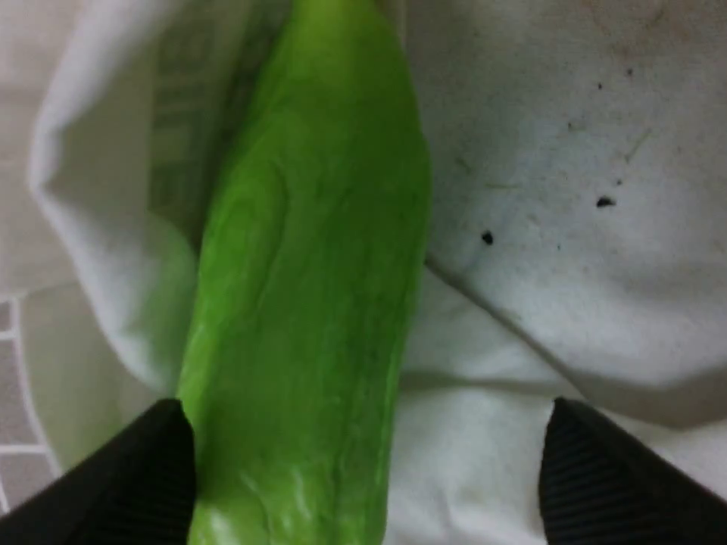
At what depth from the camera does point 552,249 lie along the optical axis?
152 mm

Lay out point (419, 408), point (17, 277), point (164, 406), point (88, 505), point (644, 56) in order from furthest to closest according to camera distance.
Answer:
point (17, 277) → point (419, 408) → point (644, 56) → point (164, 406) → point (88, 505)

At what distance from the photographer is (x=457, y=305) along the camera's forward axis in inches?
6.17

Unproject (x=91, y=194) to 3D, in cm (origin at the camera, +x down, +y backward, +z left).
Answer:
(-1.1, -10.0, 4.0)

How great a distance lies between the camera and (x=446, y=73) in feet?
0.490

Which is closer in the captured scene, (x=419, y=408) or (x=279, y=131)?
(x=279, y=131)

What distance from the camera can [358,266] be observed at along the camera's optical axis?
0.116 m

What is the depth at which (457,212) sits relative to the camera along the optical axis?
0.156 metres

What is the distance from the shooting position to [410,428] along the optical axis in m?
0.159

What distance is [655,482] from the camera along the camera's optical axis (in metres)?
0.087

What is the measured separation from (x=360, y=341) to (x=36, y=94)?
4.81 inches

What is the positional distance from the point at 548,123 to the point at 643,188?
24mm

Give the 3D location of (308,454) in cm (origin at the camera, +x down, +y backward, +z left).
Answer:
(3.1, -11.4, 0.9)

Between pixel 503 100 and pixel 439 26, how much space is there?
0.021 metres

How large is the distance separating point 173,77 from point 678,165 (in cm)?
9.9

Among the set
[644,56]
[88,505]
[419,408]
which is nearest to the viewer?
[88,505]

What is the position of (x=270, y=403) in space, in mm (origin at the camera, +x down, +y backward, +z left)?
(22, -114, 16)

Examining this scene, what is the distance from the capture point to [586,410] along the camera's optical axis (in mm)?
109

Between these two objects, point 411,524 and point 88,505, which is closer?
point 88,505

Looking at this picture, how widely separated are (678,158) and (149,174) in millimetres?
102

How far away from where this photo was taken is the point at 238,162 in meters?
0.119

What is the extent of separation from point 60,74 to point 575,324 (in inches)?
4.44

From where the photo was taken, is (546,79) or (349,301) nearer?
(349,301)
